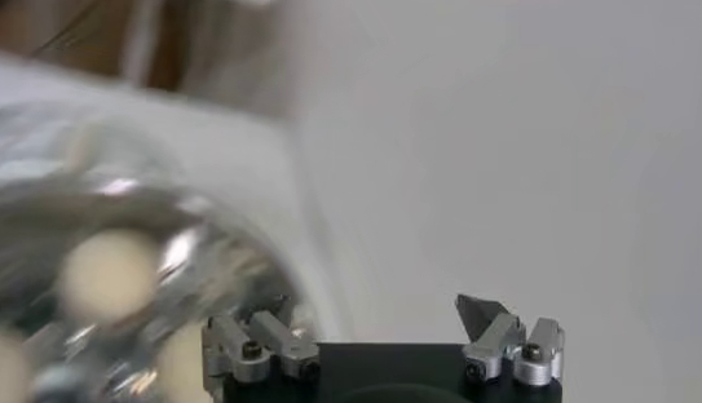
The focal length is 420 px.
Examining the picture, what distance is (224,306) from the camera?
39.4 centimetres

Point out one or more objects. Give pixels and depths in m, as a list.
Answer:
- steamer (95, 313): 0.340 m

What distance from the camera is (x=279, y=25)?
105.0 centimetres

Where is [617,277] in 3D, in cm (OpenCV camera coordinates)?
(22.0, 6.2, 34.3)

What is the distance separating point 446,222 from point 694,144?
261mm

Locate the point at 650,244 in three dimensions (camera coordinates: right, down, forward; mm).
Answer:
(234, 34, 323)

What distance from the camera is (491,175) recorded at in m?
0.466

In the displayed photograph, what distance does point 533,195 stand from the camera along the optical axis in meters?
0.419

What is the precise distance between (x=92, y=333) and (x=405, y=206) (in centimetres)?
38.7

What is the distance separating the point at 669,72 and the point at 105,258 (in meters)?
0.474

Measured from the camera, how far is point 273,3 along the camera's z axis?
43.70 inches

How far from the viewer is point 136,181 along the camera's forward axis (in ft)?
1.253

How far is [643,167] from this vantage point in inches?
13.03

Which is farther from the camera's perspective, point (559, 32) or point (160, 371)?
point (559, 32)

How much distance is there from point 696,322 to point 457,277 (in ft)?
0.761

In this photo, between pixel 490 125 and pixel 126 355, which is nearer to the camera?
pixel 126 355

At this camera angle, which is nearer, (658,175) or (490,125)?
(658,175)

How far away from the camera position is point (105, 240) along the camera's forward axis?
0.364m
